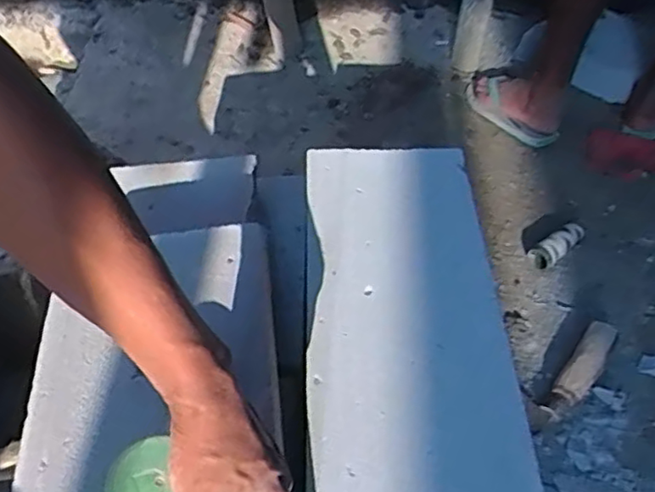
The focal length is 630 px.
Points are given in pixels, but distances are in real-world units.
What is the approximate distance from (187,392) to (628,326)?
82.3 cm

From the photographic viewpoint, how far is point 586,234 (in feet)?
3.623

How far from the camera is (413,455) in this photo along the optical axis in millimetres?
543

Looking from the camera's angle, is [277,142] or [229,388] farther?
[277,142]

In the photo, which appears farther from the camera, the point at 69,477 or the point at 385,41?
the point at 385,41

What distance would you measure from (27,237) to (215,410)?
0.469 ft

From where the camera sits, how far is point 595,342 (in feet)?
3.028

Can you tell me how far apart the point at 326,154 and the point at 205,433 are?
48.6 centimetres

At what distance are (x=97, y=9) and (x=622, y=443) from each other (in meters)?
1.516

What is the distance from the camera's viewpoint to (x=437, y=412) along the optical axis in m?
0.569

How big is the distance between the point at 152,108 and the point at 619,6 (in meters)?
1.154

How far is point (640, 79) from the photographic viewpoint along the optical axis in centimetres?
125.6

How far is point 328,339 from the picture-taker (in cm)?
62.1

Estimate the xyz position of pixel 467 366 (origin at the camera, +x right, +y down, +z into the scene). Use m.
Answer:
(0.134, 0.114, 0.598)

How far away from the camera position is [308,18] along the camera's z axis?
5.362 ft

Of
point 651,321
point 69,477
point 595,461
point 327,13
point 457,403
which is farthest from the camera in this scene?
point 327,13

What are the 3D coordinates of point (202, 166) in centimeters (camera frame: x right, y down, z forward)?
(-15.8, -10.0, 79.2)

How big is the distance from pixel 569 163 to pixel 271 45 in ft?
2.365

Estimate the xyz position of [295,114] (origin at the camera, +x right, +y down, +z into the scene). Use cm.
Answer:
(-6.8, -28.1, 134.1)

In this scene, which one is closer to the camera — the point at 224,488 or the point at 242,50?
the point at 224,488

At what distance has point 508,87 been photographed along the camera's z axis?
1.311 m

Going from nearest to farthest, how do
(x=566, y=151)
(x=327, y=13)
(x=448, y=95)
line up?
(x=566, y=151) < (x=448, y=95) < (x=327, y=13)

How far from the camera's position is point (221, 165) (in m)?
0.791
